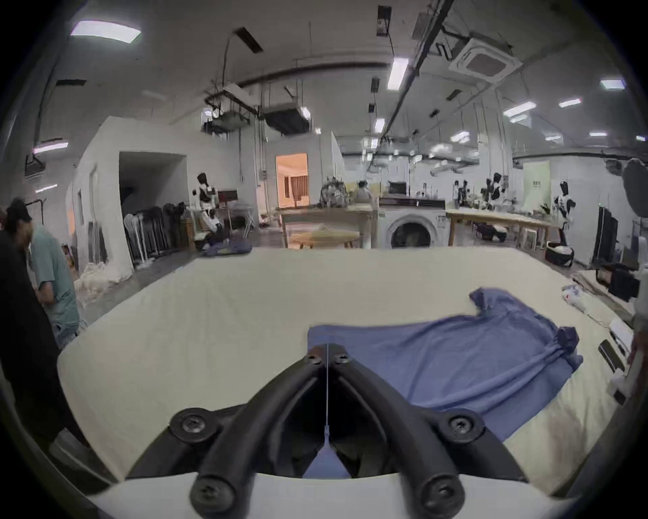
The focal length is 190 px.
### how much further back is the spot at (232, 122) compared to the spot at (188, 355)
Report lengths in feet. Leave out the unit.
13.0

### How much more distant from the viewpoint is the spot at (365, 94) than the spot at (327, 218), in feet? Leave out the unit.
13.5

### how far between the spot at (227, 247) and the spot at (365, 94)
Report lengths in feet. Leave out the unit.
27.6

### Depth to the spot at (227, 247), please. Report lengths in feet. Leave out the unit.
3.3

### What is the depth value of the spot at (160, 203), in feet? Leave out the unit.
13.1

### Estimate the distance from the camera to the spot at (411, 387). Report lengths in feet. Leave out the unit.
0.8

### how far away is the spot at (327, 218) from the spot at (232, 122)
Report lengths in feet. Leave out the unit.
17.3

